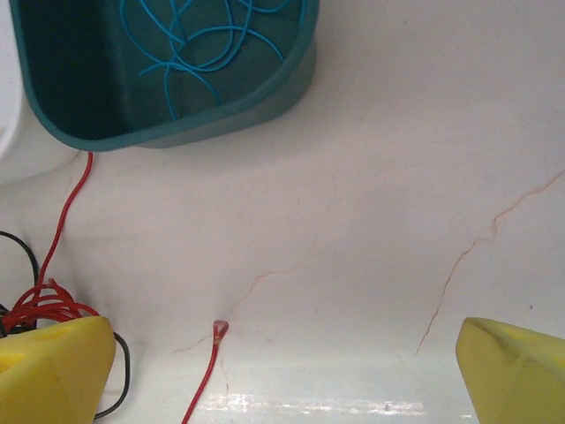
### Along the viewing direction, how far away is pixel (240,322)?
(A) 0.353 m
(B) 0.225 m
B

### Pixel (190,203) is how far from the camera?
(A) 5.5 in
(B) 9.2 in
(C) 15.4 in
B

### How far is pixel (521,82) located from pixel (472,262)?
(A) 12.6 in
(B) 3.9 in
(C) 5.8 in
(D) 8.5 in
B

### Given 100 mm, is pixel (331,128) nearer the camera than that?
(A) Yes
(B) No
B

